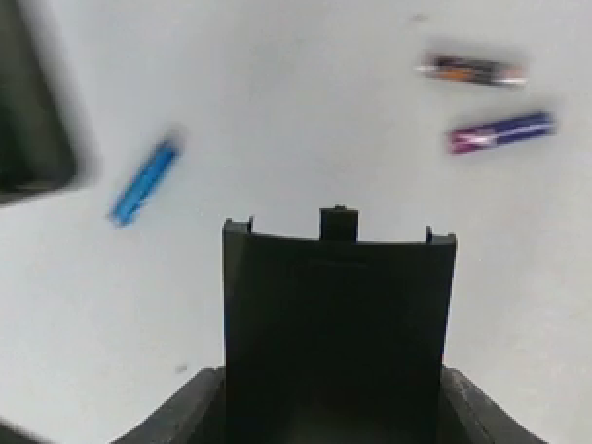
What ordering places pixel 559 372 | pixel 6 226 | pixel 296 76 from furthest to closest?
pixel 6 226, pixel 296 76, pixel 559 372

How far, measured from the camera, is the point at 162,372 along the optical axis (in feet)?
1.17

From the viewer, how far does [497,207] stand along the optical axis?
0.33 m

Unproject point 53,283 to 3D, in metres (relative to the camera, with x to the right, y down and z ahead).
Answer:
(-0.116, 0.030, 0.369)

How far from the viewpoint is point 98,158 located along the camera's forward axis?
366mm

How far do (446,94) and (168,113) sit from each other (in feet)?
0.41

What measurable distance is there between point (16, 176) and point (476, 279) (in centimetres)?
21.6

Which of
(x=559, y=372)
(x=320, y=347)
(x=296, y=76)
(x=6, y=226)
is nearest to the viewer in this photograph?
(x=320, y=347)

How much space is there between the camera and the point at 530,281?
328 mm

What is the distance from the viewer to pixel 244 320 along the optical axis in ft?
0.43

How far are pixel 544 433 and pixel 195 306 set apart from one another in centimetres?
16.8

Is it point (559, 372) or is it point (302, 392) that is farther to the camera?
point (559, 372)

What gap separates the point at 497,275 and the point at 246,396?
0.22 metres

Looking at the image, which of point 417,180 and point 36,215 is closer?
point 417,180

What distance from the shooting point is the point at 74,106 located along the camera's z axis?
368mm

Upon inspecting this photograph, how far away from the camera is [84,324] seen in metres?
0.37

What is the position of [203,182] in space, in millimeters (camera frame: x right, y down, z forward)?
(-42, -18, 355)

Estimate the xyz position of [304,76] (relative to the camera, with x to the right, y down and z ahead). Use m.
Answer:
(0.004, -0.064, 0.348)

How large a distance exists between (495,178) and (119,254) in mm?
176

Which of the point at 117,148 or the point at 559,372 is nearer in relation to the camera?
the point at 559,372

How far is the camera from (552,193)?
32.7 centimetres

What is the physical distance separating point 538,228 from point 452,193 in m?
0.04

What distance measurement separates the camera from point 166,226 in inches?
14.11
